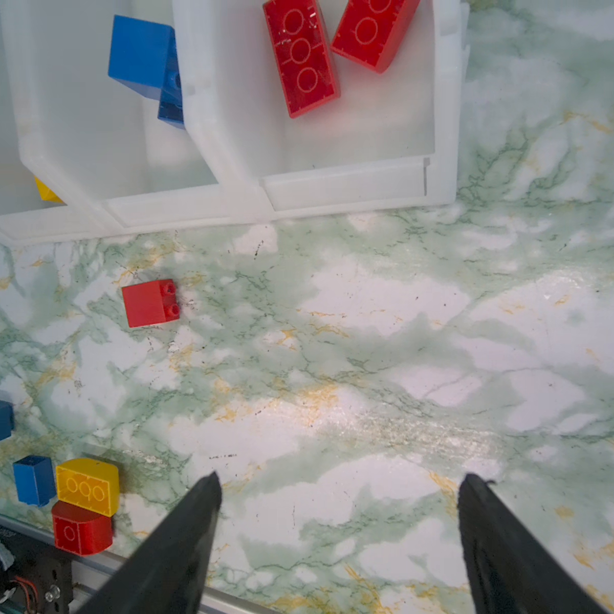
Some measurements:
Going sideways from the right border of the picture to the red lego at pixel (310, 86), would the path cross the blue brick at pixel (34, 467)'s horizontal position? no
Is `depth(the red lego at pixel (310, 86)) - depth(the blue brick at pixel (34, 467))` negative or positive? negative
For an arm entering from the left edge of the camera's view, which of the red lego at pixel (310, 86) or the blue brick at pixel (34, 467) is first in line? the blue brick
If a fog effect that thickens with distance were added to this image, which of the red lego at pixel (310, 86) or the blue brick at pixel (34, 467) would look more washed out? the blue brick
